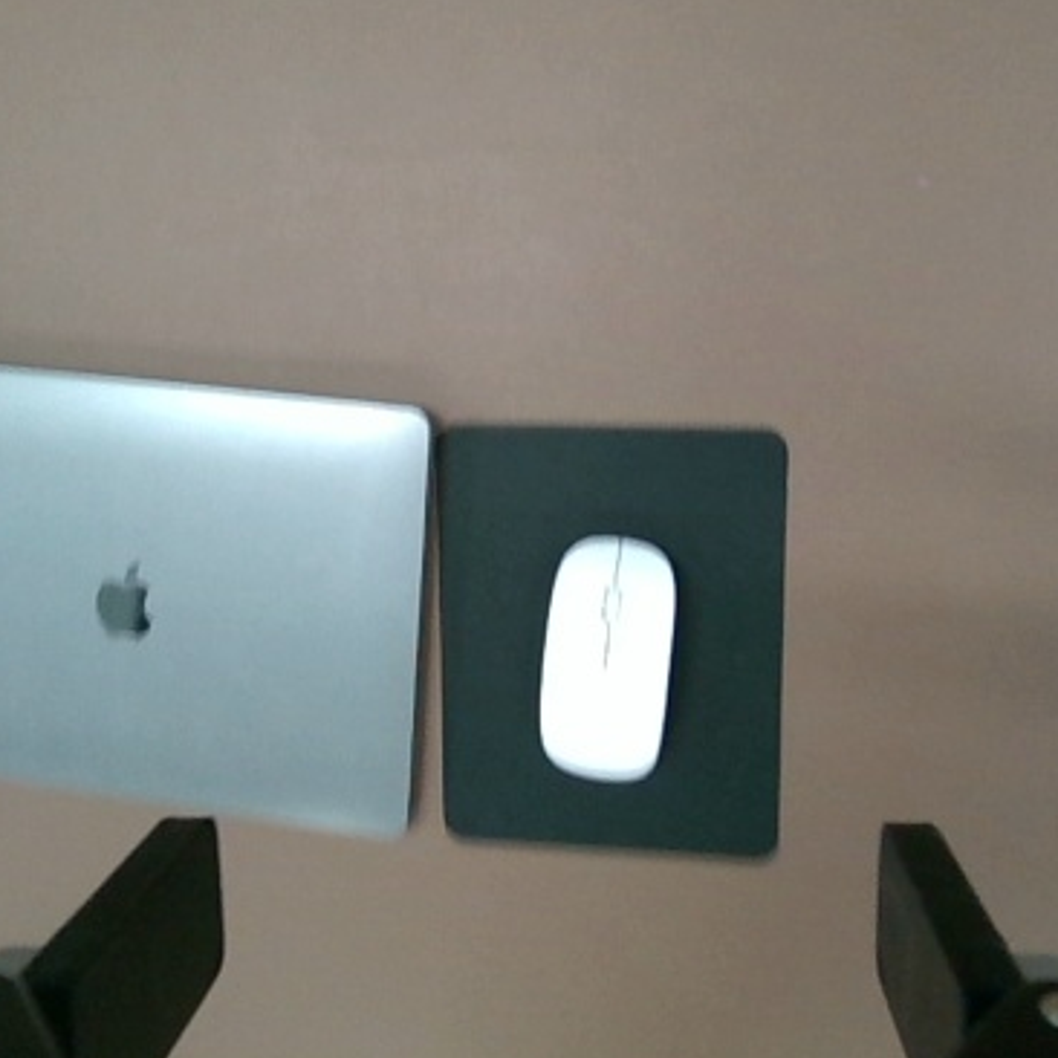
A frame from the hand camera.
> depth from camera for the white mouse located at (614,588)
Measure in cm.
around 51.1 centimeters
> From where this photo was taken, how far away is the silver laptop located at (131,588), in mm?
around 553 millimeters
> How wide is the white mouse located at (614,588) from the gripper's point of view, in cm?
around 5.7 centimeters
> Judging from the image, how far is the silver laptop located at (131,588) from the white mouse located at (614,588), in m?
around 0.243 meters
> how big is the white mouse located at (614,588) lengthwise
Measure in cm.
around 11.3 centimeters
